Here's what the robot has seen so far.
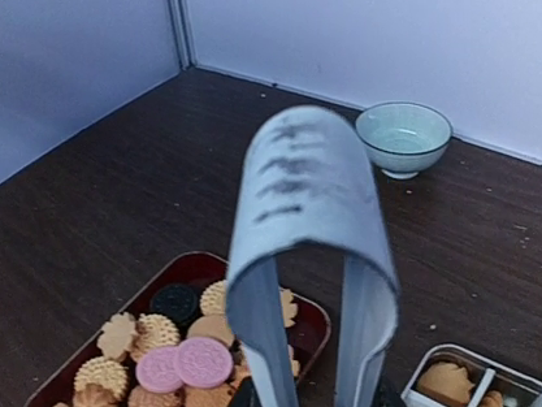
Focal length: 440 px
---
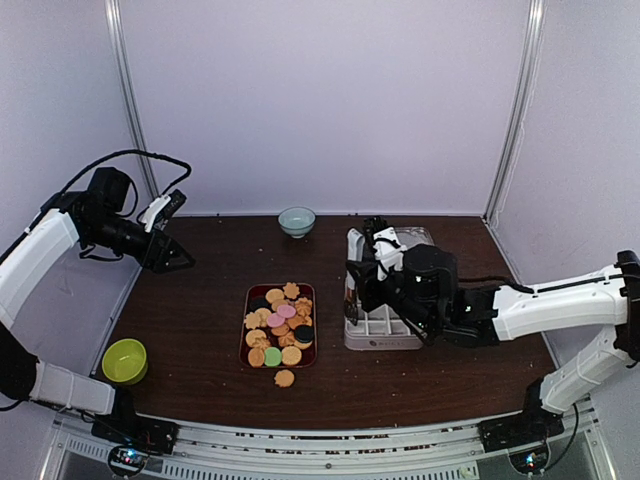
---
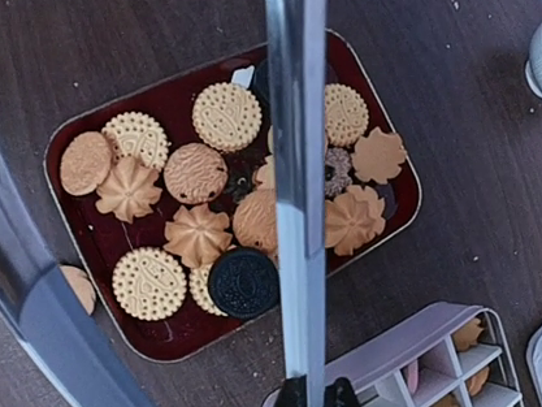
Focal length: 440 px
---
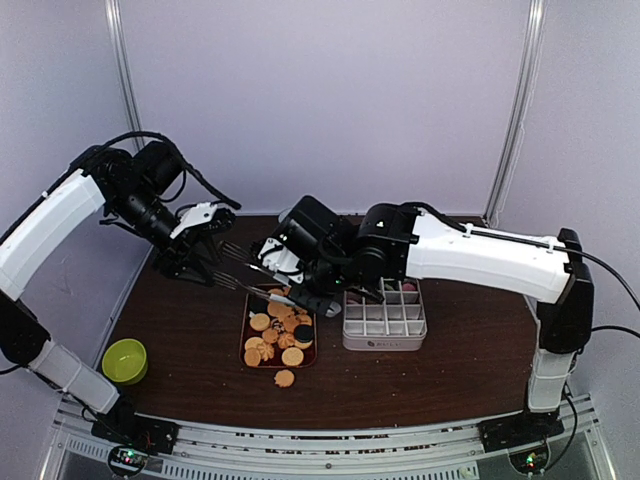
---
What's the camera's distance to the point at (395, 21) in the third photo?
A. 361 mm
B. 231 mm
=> A
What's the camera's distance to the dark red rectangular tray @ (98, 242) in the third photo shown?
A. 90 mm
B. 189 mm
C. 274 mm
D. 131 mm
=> C
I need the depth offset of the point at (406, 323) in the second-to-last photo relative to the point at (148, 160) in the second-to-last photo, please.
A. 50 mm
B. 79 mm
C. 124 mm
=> A
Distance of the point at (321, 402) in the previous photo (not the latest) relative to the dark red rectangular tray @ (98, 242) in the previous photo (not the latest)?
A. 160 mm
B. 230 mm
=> B
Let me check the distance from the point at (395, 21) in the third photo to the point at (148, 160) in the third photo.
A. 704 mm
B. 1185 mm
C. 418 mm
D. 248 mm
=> D
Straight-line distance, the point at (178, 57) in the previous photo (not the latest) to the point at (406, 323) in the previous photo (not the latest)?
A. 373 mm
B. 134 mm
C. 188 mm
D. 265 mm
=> D
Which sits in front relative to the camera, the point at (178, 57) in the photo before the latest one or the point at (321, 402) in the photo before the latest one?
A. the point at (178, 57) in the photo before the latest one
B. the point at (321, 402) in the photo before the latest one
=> B
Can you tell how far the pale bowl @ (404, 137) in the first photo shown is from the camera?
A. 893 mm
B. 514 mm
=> B
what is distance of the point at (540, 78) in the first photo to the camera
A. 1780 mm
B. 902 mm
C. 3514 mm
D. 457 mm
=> D
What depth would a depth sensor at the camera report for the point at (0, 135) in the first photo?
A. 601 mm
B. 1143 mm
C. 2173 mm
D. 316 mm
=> A
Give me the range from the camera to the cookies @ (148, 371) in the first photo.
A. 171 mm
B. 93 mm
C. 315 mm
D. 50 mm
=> C
